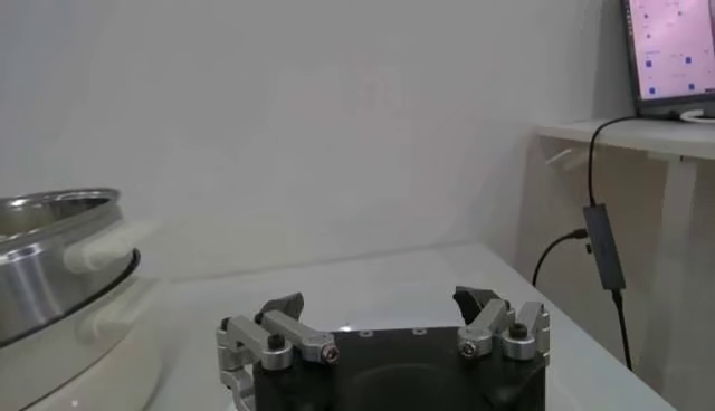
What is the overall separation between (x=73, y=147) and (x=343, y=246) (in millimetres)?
504

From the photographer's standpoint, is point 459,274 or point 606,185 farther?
point 606,185

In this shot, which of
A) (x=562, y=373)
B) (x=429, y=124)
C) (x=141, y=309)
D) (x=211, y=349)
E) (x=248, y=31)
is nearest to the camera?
(x=141, y=309)

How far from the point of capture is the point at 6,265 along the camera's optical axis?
27.0 cm

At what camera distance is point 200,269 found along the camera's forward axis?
0.712 meters

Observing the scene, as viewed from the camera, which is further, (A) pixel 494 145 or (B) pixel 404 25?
(A) pixel 494 145

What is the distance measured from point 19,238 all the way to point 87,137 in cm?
42.9

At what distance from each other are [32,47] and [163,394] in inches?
22.65

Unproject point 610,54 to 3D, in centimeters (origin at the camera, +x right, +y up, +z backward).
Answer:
(47.8, 30.2, -69.6)

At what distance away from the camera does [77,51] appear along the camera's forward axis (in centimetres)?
58.5

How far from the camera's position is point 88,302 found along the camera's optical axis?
0.320 m

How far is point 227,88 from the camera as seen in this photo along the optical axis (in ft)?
2.065

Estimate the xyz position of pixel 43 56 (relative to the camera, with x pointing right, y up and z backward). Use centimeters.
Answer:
(-50.6, 24.8, -58.0)

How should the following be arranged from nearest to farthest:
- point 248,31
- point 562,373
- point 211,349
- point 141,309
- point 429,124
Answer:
point 141,309 < point 562,373 < point 211,349 < point 248,31 < point 429,124

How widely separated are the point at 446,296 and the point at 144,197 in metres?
0.555

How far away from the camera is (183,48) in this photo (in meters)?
0.603

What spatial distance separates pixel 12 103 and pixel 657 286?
113.6 cm

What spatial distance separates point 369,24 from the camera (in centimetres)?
62.7

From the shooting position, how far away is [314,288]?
2.063 ft

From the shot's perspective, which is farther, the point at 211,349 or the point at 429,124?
the point at 429,124

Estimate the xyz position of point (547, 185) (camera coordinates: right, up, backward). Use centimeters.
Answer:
(38.5, 5.4, -75.2)

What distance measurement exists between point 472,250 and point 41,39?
0.812 metres

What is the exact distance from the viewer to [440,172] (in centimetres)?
71.6
